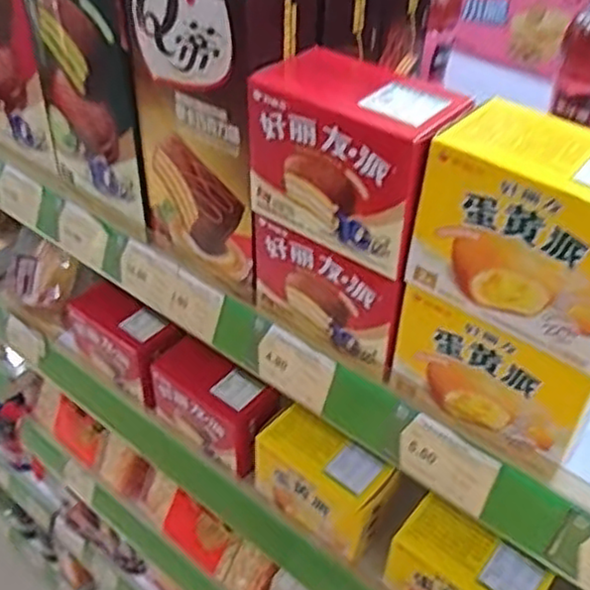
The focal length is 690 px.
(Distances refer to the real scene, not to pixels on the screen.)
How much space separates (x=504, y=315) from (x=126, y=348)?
0.435 m

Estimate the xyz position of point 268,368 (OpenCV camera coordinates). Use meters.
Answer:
(-0.018, 0.049, 0.475)

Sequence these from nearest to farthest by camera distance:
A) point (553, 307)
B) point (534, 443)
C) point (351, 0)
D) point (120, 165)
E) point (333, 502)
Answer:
1. point (553, 307)
2. point (534, 443)
3. point (351, 0)
4. point (120, 165)
5. point (333, 502)

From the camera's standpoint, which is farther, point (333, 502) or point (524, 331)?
point (333, 502)

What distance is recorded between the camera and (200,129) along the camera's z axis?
0.418m

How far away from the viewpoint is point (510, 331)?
13.54 inches

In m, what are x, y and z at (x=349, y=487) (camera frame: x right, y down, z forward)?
(0.044, 0.150, 0.556)

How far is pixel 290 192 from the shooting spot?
0.394m

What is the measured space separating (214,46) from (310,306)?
167 mm

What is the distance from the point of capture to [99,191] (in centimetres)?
53.8

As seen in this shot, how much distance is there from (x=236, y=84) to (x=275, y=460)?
1.100 ft

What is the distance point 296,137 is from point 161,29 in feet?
0.362

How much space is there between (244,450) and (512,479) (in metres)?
0.290

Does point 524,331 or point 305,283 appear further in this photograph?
point 305,283

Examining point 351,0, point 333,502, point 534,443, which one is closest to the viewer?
point 534,443

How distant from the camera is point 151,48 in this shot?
0.416 m

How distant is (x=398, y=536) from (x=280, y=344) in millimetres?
185

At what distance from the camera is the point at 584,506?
1.211 feet

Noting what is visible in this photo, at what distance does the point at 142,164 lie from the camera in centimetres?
48.5

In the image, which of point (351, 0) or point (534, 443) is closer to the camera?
point (534, 443)

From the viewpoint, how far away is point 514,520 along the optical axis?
0.392 m

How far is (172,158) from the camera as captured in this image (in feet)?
1.508

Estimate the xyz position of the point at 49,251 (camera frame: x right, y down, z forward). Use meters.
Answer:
(-0.270, -0.050, 0.774)
